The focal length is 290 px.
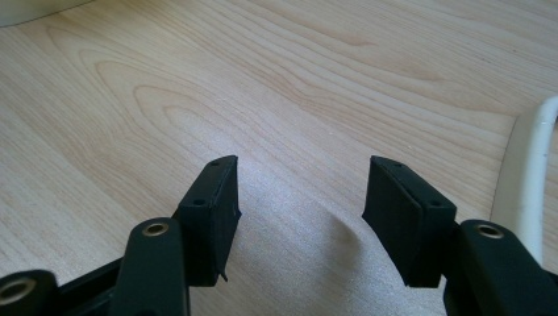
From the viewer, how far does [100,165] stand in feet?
0.392

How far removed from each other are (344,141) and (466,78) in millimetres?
108

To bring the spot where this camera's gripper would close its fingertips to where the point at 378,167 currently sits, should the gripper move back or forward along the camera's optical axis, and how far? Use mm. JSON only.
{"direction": "back", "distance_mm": 23}

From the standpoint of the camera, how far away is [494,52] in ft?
0.675

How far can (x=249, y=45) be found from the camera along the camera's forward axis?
17.7 centimetres

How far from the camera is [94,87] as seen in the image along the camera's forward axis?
0.470ft

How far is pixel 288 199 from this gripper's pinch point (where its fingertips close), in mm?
14

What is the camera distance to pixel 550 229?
126 mm

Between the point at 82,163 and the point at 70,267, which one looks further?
the point at 82,163

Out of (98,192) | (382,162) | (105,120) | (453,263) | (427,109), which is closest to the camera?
(453,263)

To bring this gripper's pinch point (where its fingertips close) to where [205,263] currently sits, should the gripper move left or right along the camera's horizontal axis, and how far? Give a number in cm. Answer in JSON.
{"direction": "left", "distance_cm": 2.6}

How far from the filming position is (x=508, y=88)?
18.2 centimetres

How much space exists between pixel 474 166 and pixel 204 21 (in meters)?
0.179

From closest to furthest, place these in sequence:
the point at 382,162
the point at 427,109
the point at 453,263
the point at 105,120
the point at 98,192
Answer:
1. the point at 453,263
2. the point at 382,162
3. the point at 98,192
4. the point at 105,120
5. the point at 427,109

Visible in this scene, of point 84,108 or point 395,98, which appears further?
point 395,98

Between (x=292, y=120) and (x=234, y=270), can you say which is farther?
(x=292, y=120)

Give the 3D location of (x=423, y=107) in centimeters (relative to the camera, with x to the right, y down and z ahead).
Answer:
(8.2, -2.9, 16.2)

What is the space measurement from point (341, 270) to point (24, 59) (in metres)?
0.187

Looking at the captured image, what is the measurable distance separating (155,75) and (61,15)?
82 millimetres

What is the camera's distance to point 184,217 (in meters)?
0.065

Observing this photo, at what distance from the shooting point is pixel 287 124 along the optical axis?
0.144 m

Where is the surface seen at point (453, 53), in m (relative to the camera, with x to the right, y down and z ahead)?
(0.122, -0.073, 0.199)

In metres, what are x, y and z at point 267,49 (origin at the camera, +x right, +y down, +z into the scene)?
(-0.007, -0.067, 0.177)

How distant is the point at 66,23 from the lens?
0.557 ft

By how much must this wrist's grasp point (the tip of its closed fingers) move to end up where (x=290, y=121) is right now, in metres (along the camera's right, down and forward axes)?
(-0.003, -0.025, 0.032)

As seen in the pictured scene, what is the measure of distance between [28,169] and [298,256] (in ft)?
0.373

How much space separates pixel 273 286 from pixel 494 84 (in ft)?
0.615
